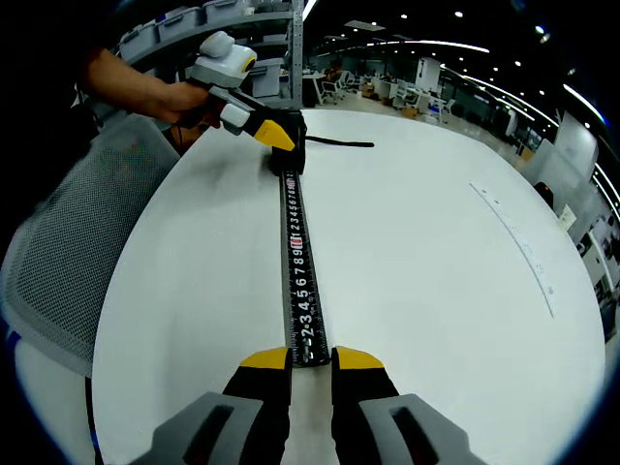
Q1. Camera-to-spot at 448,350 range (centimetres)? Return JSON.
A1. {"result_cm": 13.0}

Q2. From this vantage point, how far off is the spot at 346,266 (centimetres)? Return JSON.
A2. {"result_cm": 18.1}

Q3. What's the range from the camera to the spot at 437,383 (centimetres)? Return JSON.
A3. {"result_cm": 11.3}

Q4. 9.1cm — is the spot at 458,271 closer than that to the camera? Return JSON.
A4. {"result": false}

